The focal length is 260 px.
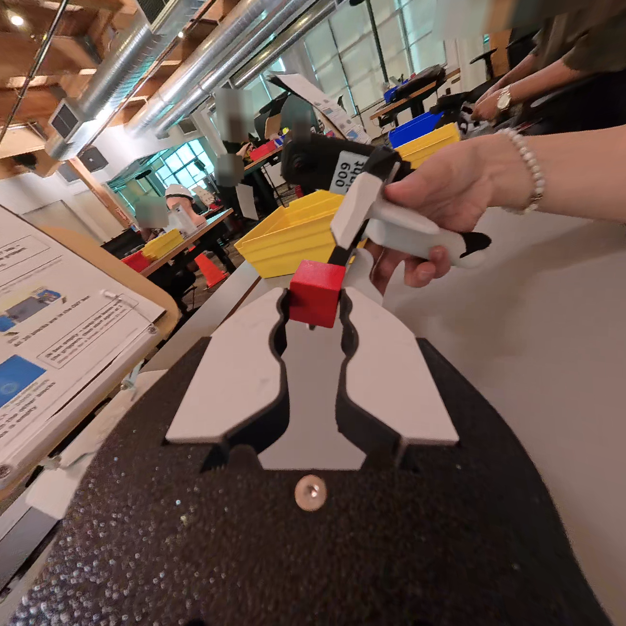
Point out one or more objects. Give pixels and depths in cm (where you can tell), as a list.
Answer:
- grey table (508, 338): 23.3 cm
- yellow box (291, 237): 50.0 cm
- red cube (316, 298): 13.0 cm
- bracelet (538, 183)

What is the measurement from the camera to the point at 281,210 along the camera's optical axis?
71.1 cm

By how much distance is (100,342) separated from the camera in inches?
13.63

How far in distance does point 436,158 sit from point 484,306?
0.158 meters

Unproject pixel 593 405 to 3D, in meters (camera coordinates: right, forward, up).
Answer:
(0.183, 0.171, -0.060)

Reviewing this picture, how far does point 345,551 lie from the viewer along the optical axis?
0.042m

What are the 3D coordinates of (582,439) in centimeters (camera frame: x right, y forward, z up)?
(16.5, 16.1, -7.7)

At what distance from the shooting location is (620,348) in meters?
0.189

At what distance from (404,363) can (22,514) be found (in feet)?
1.857

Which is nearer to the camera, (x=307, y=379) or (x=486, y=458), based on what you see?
(x=486, y=458)

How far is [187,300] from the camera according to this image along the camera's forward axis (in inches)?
141.57

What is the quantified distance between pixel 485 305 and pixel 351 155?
7.93 inches

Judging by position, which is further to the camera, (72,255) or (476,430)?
(72,255)

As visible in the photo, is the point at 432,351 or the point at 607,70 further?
the point at 607,70

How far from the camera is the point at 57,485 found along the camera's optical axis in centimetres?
36.4

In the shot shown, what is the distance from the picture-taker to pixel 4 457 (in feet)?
0.831

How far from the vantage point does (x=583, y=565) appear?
0.415 feet

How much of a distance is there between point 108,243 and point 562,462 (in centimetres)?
295.9
